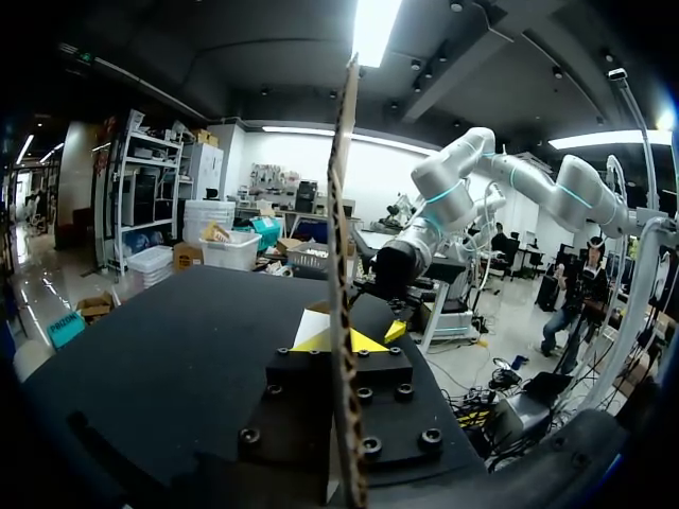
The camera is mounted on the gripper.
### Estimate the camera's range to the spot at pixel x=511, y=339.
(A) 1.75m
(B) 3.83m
A

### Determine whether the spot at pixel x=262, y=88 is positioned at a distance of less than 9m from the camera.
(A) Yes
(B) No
A

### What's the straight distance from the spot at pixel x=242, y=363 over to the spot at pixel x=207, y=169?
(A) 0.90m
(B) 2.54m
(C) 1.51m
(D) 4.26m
D

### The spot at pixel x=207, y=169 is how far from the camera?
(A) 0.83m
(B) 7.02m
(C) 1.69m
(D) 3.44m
D

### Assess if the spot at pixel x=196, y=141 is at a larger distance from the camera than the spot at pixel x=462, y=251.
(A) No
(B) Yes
B

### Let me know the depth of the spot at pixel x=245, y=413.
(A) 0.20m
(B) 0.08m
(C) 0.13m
A

